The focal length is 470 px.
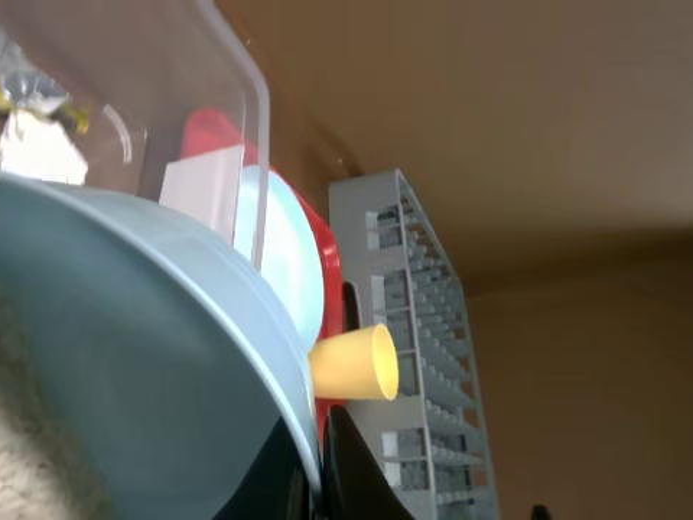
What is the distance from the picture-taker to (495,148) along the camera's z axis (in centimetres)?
74.7

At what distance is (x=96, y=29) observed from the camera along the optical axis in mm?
273

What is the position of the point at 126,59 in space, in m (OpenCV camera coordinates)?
(-0.142, -0.129, 0.293)

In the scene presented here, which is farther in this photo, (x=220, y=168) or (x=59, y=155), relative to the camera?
(x=220, y=168)

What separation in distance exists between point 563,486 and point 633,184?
0.611m

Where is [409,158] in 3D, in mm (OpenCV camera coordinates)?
(100, -164, 763)

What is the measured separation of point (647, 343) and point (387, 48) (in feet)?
2.803

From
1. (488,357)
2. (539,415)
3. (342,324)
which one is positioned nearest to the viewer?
(342,324)

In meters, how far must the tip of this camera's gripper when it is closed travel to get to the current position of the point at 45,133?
0.210

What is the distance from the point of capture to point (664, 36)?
575 mm

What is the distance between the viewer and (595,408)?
100.5 centimetres

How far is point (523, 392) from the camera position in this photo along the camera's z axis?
1062 millimetres

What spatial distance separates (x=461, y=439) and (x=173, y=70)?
80.7 cm

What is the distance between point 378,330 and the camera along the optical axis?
1.584 ft

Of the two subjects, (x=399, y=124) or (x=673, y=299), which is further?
(x=673, y=299)

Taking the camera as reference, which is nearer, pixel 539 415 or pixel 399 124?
pixel 399 124

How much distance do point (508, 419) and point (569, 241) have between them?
1.340ft

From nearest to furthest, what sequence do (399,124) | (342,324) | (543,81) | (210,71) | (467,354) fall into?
(210,71)
(342,324)
(543,81)
(399,124)
(467,354)

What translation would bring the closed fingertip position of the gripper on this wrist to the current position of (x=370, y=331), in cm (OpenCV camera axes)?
(2.9, 3.5, 36.1)

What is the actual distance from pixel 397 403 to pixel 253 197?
1.096 feet

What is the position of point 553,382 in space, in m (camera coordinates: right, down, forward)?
(0.453, 0.268, 1.050)

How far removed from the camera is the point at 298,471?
0.219 feet

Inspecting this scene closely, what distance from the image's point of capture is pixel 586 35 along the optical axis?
22.51 inches

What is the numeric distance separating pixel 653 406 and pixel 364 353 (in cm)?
83.3

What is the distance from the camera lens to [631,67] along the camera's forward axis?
2.018 feet

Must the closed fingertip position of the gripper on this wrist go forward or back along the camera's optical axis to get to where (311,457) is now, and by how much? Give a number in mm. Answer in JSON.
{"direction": "back", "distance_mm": 26}

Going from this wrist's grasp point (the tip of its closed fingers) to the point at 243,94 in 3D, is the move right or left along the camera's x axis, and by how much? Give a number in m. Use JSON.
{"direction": "left", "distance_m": 0.062}
